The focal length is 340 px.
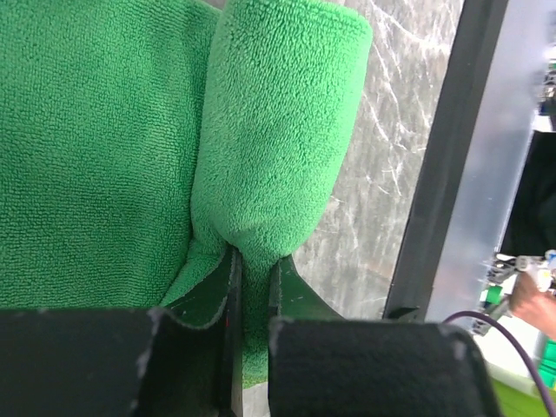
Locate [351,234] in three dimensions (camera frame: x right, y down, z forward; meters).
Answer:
(0.058, 0.019, 0.264)

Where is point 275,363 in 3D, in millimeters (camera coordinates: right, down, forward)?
(0, 14, 31)

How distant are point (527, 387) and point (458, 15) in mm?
1066

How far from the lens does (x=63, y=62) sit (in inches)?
4.03

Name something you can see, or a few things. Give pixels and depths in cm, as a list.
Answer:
- roll [278, 130]: 11.2 cm

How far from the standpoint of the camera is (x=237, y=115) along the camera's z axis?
0.113 metres

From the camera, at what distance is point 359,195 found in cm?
25.8

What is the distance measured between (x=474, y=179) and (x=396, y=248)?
0.221m

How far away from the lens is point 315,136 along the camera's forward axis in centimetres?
11.5

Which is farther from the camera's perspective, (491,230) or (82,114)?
(491,230)

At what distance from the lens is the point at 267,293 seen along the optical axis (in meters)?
0.091

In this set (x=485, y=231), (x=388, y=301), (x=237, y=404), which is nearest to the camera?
(x=237, y=404)

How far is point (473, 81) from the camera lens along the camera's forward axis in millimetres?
370

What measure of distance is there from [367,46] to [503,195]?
67.1cm

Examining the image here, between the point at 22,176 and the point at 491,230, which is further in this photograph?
the point at 491,230

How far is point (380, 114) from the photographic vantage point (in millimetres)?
252

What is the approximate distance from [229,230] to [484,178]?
0.504m

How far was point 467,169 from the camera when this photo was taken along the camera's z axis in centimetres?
43.5
